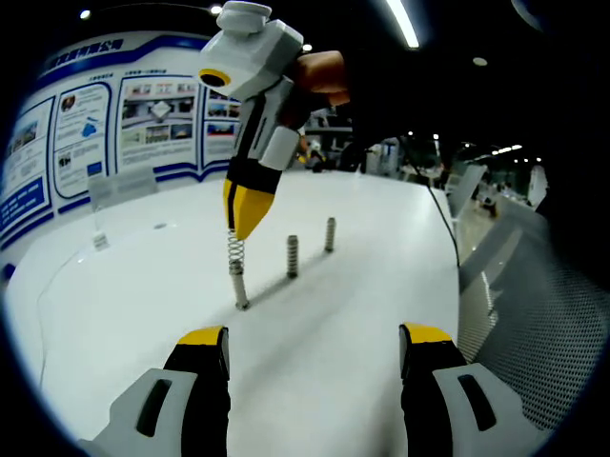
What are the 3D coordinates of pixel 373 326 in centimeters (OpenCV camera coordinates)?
(6.8, 9.9, 19.4)

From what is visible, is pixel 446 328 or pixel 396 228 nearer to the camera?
pixel 446 328

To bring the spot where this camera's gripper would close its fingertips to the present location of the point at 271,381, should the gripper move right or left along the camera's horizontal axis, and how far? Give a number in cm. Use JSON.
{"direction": "left", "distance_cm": 3.5}

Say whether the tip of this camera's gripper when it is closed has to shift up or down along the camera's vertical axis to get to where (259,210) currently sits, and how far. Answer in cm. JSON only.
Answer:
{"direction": "up", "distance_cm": 7.7}

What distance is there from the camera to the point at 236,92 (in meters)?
0.13

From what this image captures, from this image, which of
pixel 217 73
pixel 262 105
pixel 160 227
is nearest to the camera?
pixel 217 73

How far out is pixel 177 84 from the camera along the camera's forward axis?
4.412ft

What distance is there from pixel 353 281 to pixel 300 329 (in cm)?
11.2

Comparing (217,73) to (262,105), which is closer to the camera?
(217,73)

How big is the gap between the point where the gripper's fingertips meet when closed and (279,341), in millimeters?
79

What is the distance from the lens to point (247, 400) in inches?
4.37

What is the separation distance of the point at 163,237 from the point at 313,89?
0.41 metres

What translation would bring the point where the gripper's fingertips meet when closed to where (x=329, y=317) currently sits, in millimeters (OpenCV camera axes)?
(18, 32, 90)

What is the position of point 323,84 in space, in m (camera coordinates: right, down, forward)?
(0.011, -0.123, 0.132)

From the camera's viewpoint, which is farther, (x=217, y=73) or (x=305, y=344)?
(x=305, y=344)

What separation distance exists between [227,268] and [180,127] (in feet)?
7.23

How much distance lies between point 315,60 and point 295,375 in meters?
0.26

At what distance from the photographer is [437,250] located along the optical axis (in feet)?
1.20

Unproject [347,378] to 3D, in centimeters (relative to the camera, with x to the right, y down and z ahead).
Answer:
(3.2, 12.2, 13.7)

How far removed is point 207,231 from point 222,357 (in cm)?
37.2

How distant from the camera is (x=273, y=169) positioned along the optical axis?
0.463ft

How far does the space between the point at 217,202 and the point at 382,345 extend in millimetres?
626

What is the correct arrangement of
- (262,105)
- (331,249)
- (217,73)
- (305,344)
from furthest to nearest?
(331,249), (305,344), (262,105), (217,73)

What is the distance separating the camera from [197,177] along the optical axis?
2038 mm

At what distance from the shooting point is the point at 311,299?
0.23 meters

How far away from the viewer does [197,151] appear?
192.0cm

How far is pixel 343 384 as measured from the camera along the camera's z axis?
0.432ft
